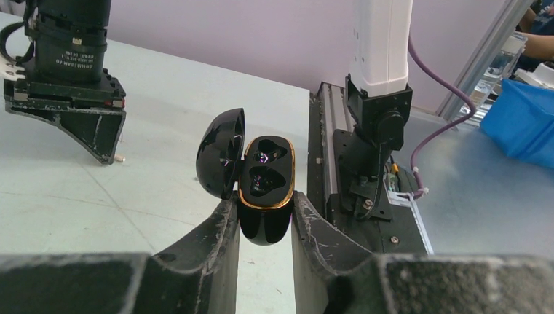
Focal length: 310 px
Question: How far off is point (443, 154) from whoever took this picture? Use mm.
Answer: 598

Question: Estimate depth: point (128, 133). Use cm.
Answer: 43.6

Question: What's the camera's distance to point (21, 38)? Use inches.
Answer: 22.5

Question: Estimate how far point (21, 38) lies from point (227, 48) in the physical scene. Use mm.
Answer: 387

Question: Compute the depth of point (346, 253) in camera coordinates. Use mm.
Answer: 78

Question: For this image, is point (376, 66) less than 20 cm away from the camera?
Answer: No

